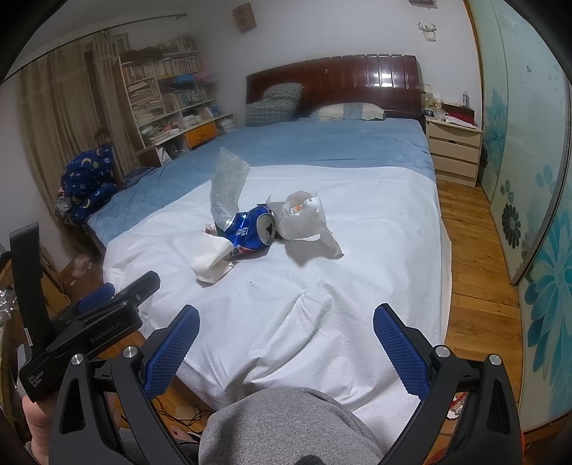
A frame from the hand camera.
<question>For the log: distance between point (x=164, y=169) and point (x=125, y=204)? [centimetres]</question>
<answer>50.7 centimetres.</answer>
<question>Point (x=164, y=169) vs point (x=384, y=383), which is nearer the lens?</question>
<answer>Point (x=384, y=383).</answer>
<question>How far away from the viewer does point (x=369, y=364) sit? [centimetres]</question>
<answer>19.7 centimetres.</answer>
<question>Point (x=215, y=133) is less than 98 centimetres from camera, true? Return a boolean.</question>
<answer>False</answer>
<question>what depth is point (x=125, y=204) at
[centimetres]</question>
<answer>85.1 centimetres.</answer>
<question>What depth does the camera see point (x=181, y=209) at? [centimetres]</question>
<answer>60.1 centimetres.</answer>
